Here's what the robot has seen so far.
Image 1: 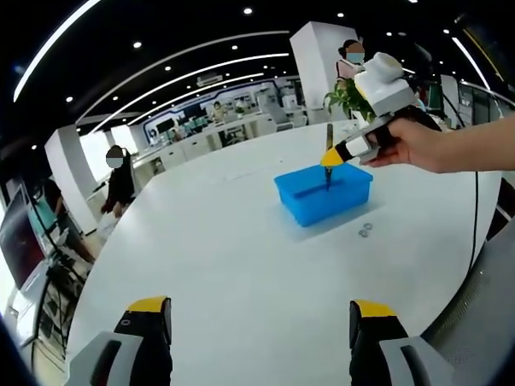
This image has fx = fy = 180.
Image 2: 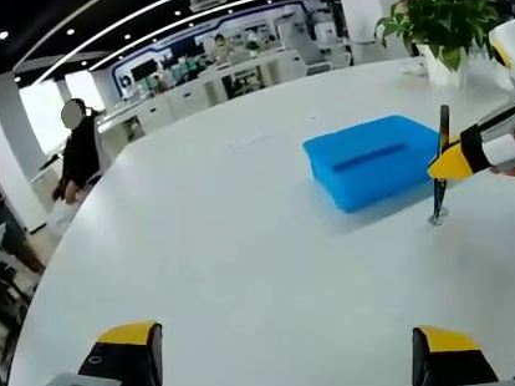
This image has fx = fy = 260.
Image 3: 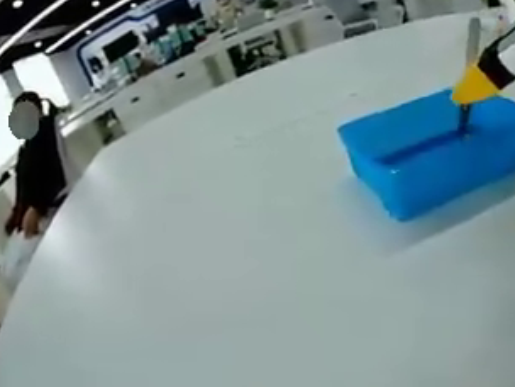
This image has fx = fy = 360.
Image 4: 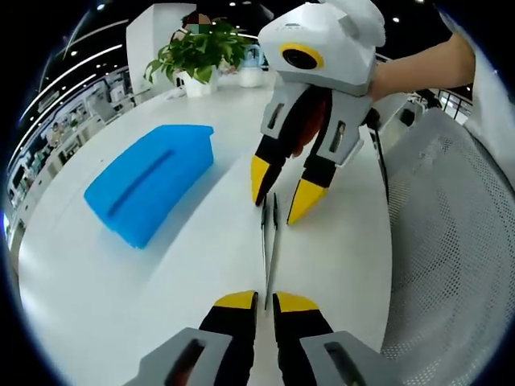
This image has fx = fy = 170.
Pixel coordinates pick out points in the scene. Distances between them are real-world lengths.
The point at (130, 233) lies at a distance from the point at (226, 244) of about 10 cm.
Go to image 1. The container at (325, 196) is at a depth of 28 cm.
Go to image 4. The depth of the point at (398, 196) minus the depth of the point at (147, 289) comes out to 8 cm.
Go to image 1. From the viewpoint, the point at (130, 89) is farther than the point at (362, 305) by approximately 284 cm.
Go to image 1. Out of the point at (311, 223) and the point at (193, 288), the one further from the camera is the point at (311, 223).
